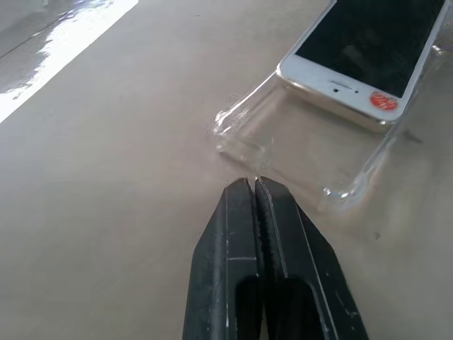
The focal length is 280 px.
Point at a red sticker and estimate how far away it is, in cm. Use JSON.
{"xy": [386, 103], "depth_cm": 10.9}
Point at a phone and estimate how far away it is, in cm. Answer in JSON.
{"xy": [356, 64], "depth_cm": 12.0}
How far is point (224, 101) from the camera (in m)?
0.126
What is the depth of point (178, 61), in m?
0.143
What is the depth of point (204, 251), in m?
0.070
